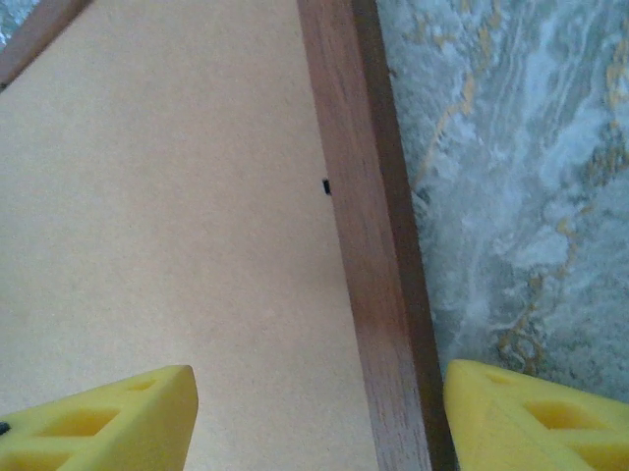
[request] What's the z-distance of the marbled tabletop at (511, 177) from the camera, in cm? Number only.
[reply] 8.8
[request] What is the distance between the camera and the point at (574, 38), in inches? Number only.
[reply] 3.1
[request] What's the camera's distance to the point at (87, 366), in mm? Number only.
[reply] 203
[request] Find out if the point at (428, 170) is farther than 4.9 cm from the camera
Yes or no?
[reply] Yes
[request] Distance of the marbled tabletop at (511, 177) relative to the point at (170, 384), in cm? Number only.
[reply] 8.8
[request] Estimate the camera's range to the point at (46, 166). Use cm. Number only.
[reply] 19.9
